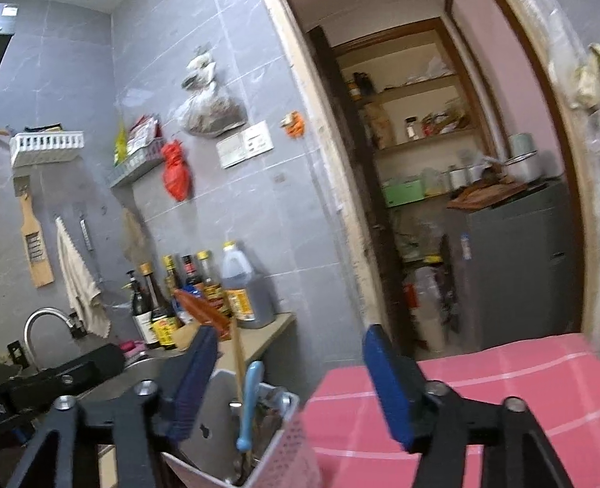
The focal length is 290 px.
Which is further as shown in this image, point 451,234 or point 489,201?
point 451,234

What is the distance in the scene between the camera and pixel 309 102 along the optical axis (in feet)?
2.33

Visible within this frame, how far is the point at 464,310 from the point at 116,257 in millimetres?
1559

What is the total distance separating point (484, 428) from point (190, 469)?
0.19 metres

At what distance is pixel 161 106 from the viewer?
2.891 feet

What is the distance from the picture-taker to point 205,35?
2.494 ft

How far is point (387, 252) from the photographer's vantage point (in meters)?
1.50

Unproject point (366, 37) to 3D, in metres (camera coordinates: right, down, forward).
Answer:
(0.471, -1.424, 1.620)

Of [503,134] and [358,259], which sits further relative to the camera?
[503,134]

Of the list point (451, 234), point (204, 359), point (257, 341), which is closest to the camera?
point (204, 359)

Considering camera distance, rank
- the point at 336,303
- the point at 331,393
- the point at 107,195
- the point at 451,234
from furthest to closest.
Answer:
the point at 451,234, the point at 107,195, the point at 336,303, the point at 331,393

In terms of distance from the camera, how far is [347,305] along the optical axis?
2.576 ft

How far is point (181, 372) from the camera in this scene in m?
0.09

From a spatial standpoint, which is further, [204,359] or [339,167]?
[339,167]

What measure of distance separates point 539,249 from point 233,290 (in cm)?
111.0

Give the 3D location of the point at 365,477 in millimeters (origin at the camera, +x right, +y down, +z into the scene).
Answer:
(76, 257, 242)

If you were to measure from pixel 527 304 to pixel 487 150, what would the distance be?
1.09m

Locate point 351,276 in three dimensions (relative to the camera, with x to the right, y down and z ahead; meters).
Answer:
(0.136, 0.086, 0.768)

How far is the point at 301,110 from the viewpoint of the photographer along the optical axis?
720 millimetres

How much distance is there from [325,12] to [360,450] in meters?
2.31

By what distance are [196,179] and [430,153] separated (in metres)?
1.60

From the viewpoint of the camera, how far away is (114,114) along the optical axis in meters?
0.95

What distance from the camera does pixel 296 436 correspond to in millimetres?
219
